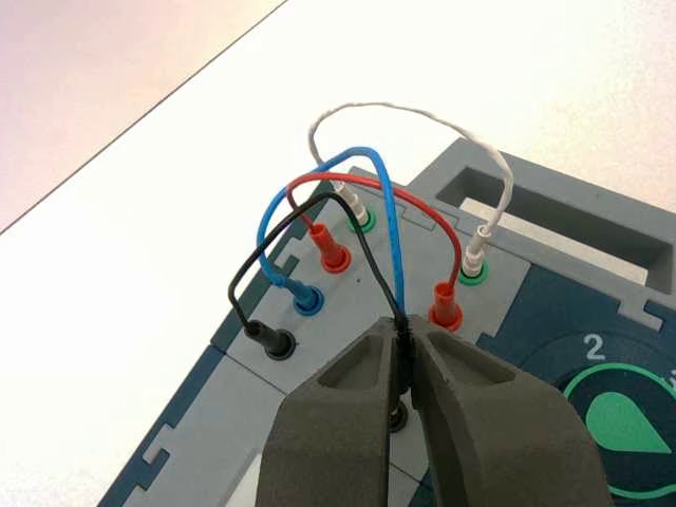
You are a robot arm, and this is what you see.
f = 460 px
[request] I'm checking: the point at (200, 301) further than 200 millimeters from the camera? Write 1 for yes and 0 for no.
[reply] 1
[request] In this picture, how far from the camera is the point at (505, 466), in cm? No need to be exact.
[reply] 7 centimeters
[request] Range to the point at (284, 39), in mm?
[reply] 416 millimeters
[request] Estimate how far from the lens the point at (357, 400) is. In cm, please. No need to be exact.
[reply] 8 centimeters
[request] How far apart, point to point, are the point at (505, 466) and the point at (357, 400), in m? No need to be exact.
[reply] 0.03 meters
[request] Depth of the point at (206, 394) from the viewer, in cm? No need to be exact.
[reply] 20 centimeters
